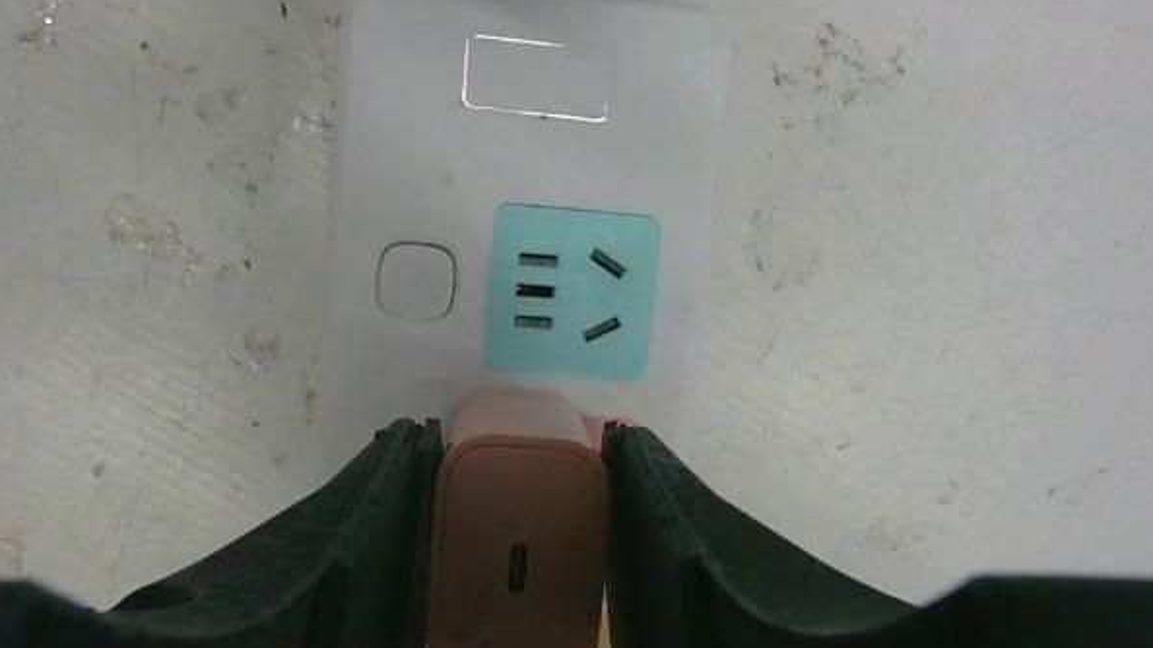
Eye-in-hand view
> To grasp the free teal socket, what opening width is needed, in millimeters?
My estimate is 35 mm.
> Estimate depth: the free teal socket. (Unit: millimeters)
Maybe 176 mm.
